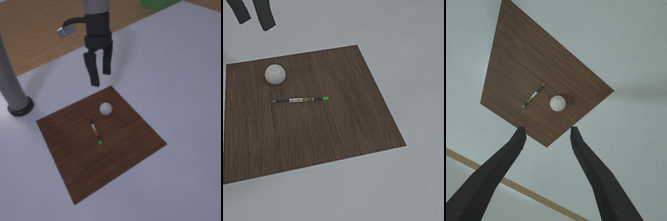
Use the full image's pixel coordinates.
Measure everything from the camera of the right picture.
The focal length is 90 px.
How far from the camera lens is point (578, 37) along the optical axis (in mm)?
192

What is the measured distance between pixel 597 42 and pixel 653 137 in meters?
0.301

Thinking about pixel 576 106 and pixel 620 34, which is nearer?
pixel 620 34

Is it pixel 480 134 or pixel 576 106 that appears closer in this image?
pixel 576 106

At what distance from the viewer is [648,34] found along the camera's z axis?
0.556 ft

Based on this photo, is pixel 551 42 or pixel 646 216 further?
pixel 646 216

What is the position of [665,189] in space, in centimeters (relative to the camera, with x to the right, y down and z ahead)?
(42.3, 30.7, 36.4)

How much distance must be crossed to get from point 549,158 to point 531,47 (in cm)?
42.6

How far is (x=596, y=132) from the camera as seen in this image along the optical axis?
30.2 centimetres

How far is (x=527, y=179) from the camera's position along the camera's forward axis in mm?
600

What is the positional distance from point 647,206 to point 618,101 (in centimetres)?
60.0

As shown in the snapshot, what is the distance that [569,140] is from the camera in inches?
13.55

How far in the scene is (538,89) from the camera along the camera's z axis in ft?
0.857

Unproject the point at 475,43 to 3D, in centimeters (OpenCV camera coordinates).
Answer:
(-21.4, -17.6, 24.3)

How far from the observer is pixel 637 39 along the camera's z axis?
176 millimetres

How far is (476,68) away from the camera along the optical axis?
10.99 inches

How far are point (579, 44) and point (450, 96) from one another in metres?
0.509
